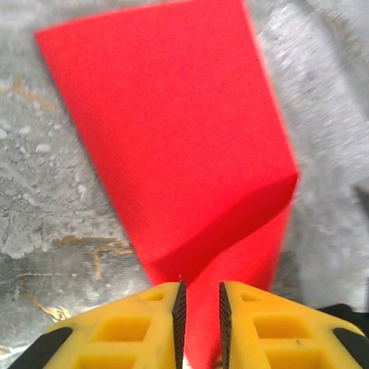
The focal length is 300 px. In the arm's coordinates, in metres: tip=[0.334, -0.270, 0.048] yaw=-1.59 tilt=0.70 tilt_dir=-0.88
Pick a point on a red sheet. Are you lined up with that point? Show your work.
Red sheet: pixel (179, 138)
Going straight down, the gripper lands at: (155, 269)
Offset right in the picture ≈ 0.010 m
Offset up in the picture ≈ 0.054 m
Picture right, in the arm's axes = (cos(yaw), sin(yaw)) = (cos(-1.59), sin(-1.59)) = (-0.019, -1.000)
Picture up, in the arm's axes = (-sin(yaw), cos(yaw)) = (1.000, -0.019)
Move = offset right × picture right + offset up × picture up = 0.010 × (-0.019, -1.000) + 0.054 × (1.000, -0.019) = (0.054, -0.011) m
New position = tip + move = (0.334, -0.270) + (0.054, -0.011) = (0.388, -0.281) m
Distance to move = √(0.054² + (-0.011)²) = 0.055 m
Lined up (within 0.02 m)? 0.055 ≥ 0.02, so no
